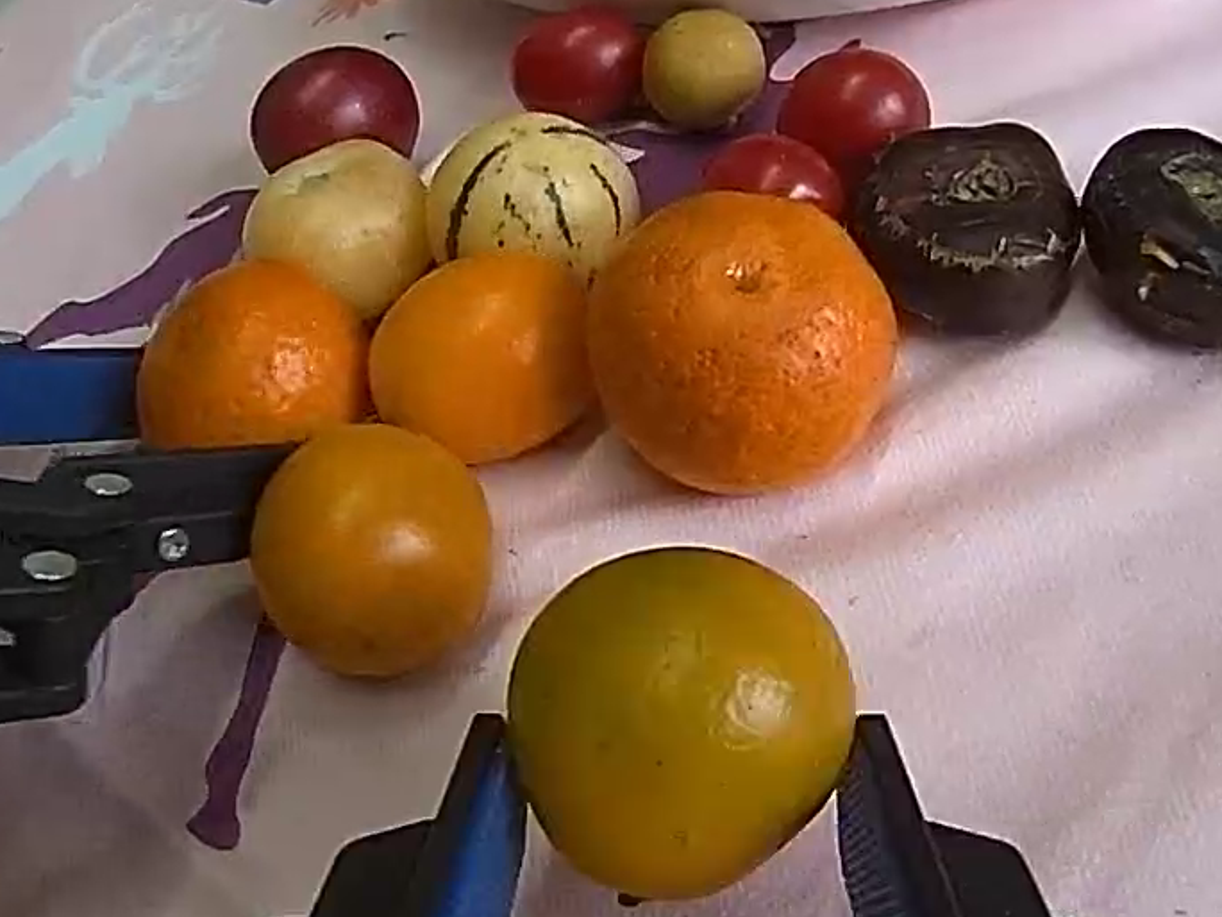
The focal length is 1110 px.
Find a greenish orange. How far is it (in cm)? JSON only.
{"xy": [679, 746], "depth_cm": 10.4}
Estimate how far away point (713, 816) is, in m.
0.105
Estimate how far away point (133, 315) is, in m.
0.251
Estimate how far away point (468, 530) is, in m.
0.159
